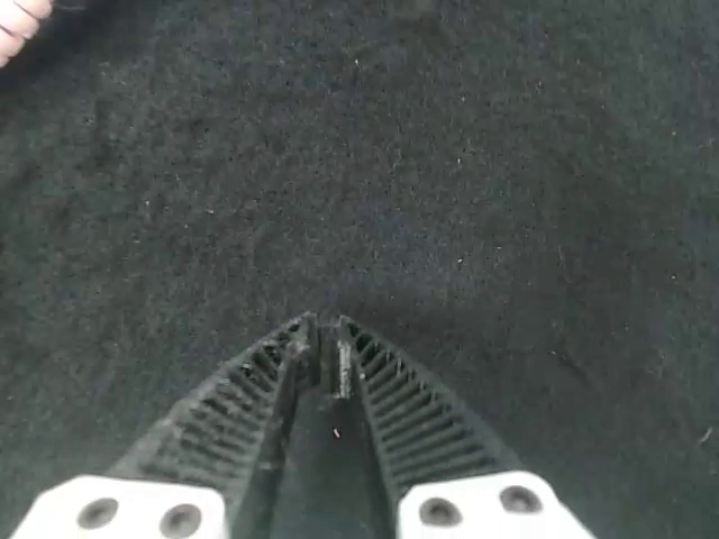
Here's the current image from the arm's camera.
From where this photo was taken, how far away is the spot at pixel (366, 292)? Roughly 5.9 in.
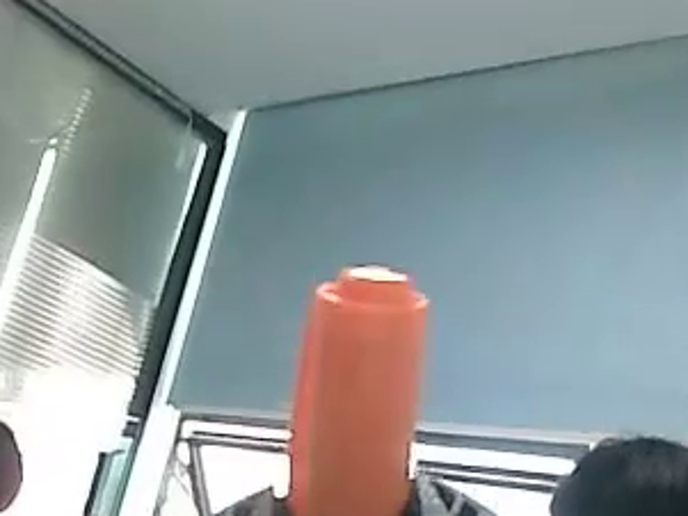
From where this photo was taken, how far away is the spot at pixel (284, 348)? Roughly 138.3 in.
